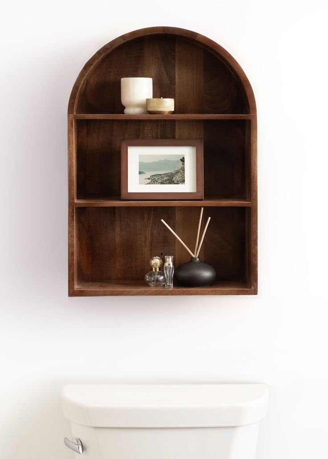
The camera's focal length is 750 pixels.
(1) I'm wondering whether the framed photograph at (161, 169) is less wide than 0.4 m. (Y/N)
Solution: Y
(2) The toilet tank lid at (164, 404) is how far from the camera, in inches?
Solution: 71.9 in
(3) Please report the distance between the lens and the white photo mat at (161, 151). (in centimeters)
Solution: 189.3 cm
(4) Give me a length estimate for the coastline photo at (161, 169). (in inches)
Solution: 4.5 in
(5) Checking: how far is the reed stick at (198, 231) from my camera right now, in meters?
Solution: 1.906 m
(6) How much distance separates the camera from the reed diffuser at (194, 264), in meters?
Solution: 1.876 m
